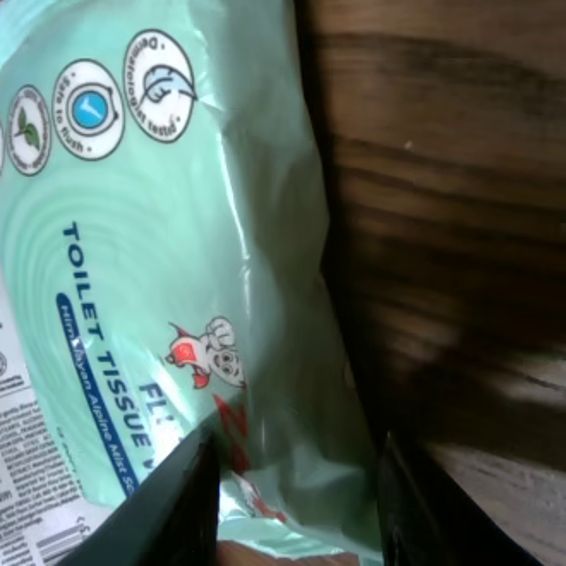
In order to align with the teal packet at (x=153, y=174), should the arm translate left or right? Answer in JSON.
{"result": "left"}
